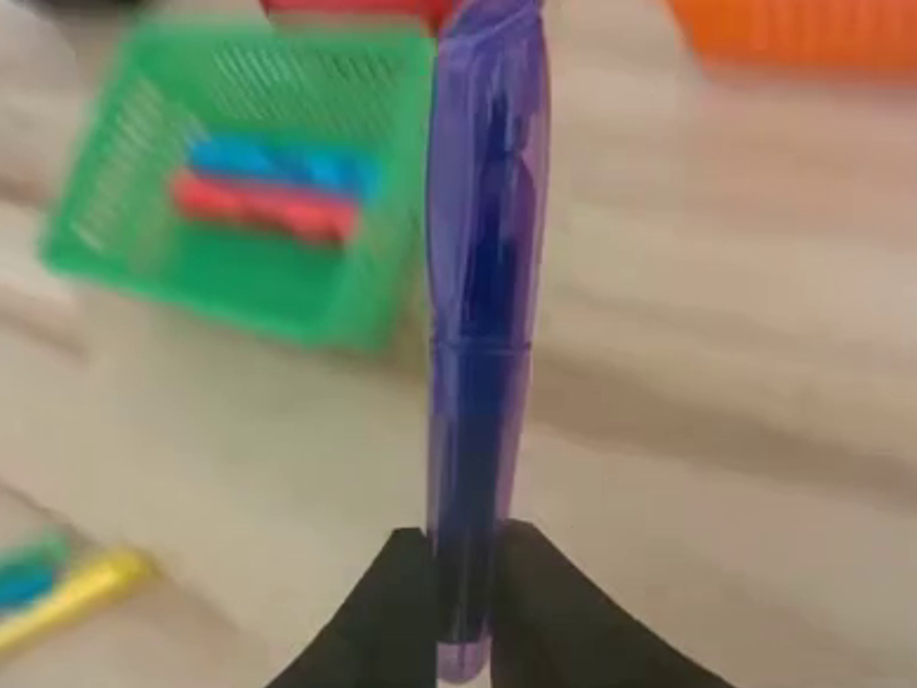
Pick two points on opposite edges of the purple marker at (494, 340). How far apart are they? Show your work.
Actual size ≈ 1.1 cm
Opposite edges: (434, 339), (528, 342)
Apparent size = √((528 - 434)² + (342 - 339)²) = 94 px
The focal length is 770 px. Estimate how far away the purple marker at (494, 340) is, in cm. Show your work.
Depth = focal length × actual size / apparent size = 770 × 1.1 / 94 = 9.0 cm
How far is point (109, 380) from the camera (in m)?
0.366
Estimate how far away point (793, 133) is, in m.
0.253
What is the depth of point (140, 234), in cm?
34.7
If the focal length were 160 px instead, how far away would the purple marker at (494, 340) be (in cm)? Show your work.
Depth = focal length × actual size / apparent size = 160 × 1.1 / 94 = 1.9 cm
